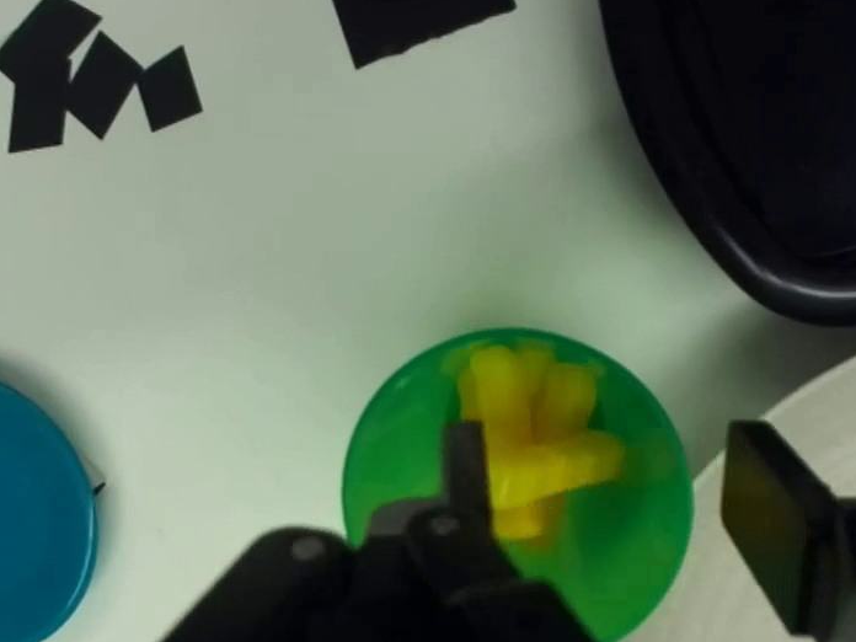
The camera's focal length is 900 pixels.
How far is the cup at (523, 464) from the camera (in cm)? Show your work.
Actual span ~ 7.7 cm
Edges: (371, 400), (690, 536)
Span in the image = sqrt((690 - 371)**2 + (536 - 400)**2) = 347 px
Distance = focal length * actual span / span in the image = 900 * 7.7 / 347 = 20.0 cm
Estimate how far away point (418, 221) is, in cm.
27.3
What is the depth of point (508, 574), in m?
0.11
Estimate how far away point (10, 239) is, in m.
0.29
